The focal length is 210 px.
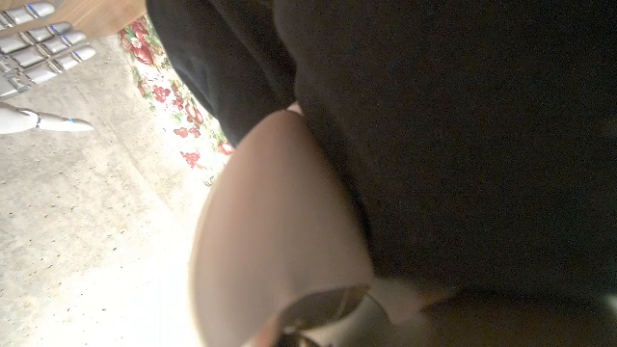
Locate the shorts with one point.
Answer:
[453, 135]

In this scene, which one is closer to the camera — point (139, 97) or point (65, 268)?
point (65, 268)

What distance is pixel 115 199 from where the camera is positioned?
0.975 m

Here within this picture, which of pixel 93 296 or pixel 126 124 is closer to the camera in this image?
pixel 93 296

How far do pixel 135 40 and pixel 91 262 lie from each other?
2.938ft

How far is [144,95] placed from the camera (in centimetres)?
107.7

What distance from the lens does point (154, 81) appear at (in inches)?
41.09

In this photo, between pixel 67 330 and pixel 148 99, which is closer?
pixel 67 330

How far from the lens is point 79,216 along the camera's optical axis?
86.1 centimetres

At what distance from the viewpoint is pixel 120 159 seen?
3.343 ft

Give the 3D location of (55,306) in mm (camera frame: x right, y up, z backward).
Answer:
(-888, -392, -749)

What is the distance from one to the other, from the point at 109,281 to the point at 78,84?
2.601ft

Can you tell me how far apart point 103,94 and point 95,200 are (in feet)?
1.486

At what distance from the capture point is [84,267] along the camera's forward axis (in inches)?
32.86

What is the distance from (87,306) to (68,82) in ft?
2.772

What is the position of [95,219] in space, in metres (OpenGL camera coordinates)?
(-0.902, -0.137, -0.902)

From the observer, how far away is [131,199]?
1.029 metres

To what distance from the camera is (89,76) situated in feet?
3.148
